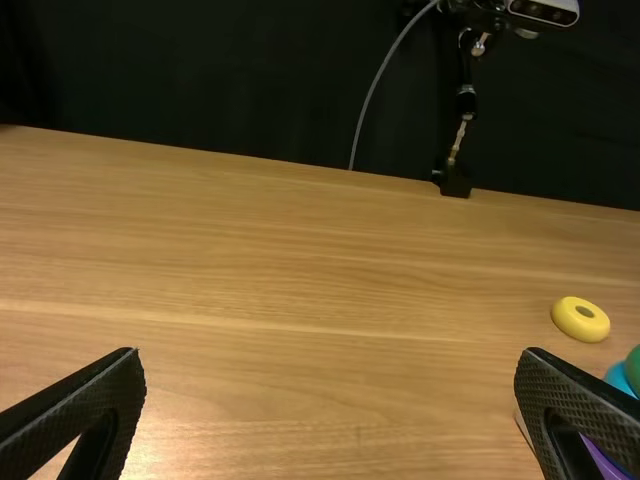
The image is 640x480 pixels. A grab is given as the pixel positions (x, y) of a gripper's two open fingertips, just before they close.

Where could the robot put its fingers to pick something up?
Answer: [[541, 303], [616, 347]]

